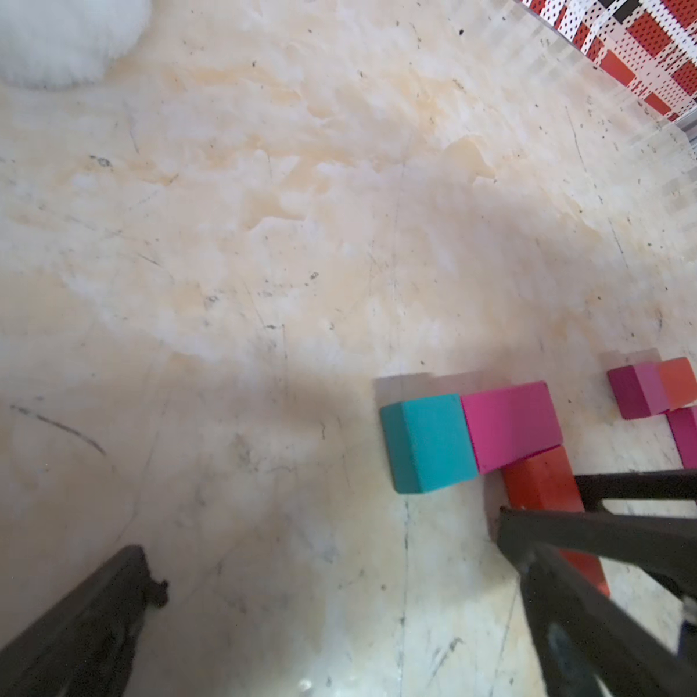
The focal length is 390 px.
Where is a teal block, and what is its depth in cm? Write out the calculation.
Pixel: (427, 439)
Opposite edges: (388, 452), (469, 435)
Size in pixels = sqrt((469 - 388)^2 + (452 - 435)^2) = 83 px
Real size: about 3.2 cm
Depth = focal length * real size / size in pixels = 390 * 3.2 / 83 = 15.0 cm
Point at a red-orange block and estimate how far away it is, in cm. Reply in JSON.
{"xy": [675, 371], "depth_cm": 26.3}
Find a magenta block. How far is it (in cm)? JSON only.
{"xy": [509, 417], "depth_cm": 16.4}
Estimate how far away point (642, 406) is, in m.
0.233
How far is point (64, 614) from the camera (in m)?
0.071
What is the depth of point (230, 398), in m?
0.123
